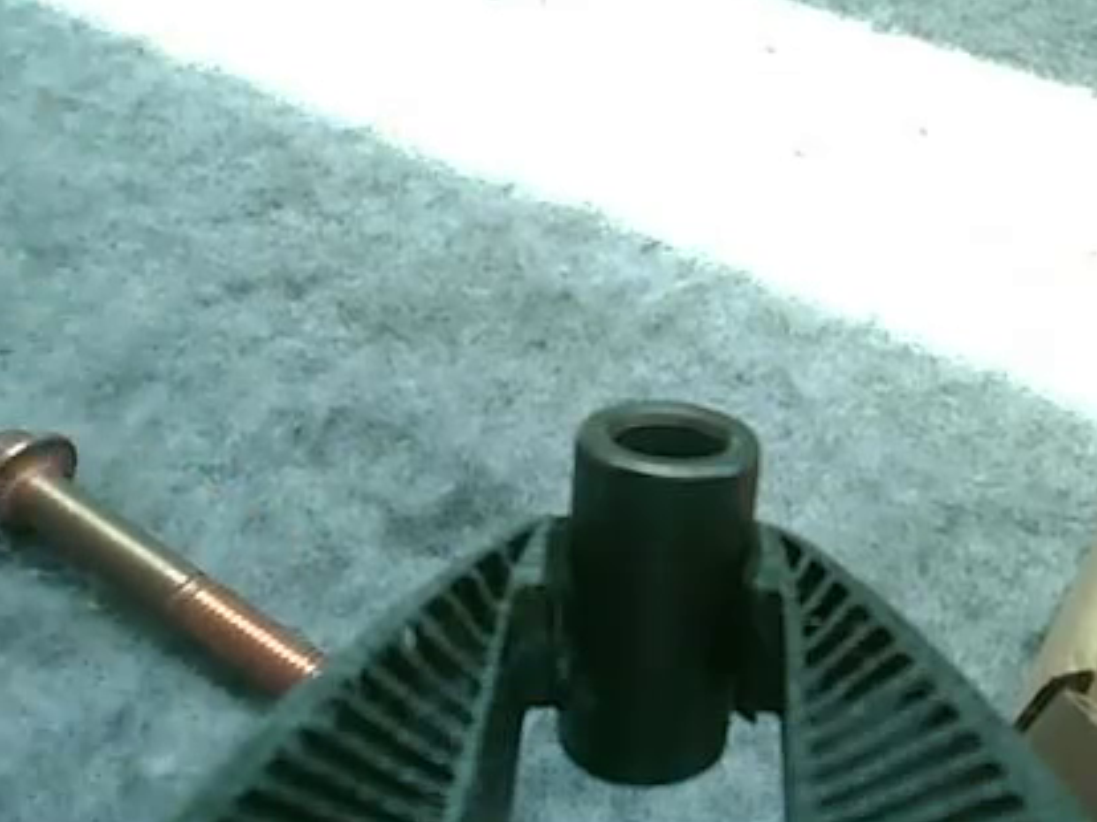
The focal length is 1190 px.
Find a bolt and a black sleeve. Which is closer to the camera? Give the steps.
Bolt: at (147, 552), depth ≈ 20.2 cm
Black sleeve: at (666, 491), depth ≈ 11.9 cm
Depths: 11.9 < 20.2
Closer to the camera: black sleeve
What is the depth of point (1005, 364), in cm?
23.9
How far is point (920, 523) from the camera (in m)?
0.218
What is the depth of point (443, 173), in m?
0.264
